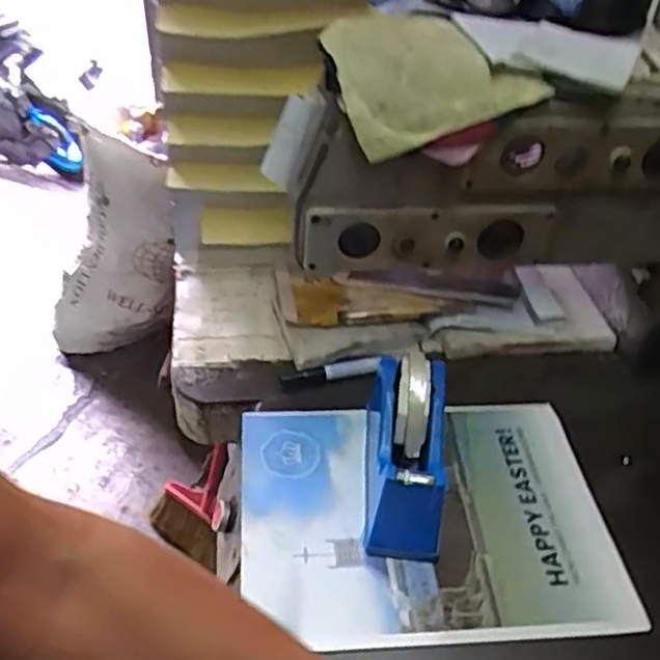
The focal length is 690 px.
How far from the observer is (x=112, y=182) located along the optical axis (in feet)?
5.629

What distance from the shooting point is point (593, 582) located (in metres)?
0.538

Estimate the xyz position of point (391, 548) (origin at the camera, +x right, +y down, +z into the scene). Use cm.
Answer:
(5.0, 17.6, 55.5)

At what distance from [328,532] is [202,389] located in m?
0.207

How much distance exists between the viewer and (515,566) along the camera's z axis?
0.553 m

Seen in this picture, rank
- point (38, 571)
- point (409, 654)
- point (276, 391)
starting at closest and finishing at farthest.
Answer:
point (38, 571), point (409, 654), point (276, 391)

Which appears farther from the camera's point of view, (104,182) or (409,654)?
(104,182)

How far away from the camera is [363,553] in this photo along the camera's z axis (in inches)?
21.87

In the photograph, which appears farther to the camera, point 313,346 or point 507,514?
point 313,346

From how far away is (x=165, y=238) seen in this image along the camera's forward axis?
70.20 inches

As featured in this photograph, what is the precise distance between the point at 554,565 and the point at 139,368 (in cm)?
163.4

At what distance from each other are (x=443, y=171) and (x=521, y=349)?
24.4cm

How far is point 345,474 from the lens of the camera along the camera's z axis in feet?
2.022

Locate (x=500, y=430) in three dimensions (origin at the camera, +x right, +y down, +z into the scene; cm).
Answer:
(16.4, 9.6, 66.3)

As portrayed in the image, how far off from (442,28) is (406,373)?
0.309 metres

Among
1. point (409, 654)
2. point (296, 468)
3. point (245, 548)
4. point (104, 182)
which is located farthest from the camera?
point (104, 182)

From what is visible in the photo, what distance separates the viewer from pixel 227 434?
2.294 ft

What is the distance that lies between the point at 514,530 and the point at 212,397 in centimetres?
30.9

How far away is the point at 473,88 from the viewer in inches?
21.80

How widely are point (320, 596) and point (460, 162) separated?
0.371m

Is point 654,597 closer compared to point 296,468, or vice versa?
point 654,597

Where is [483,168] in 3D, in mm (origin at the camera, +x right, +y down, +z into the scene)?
(132, -139, 595)

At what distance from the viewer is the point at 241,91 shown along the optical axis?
714mm
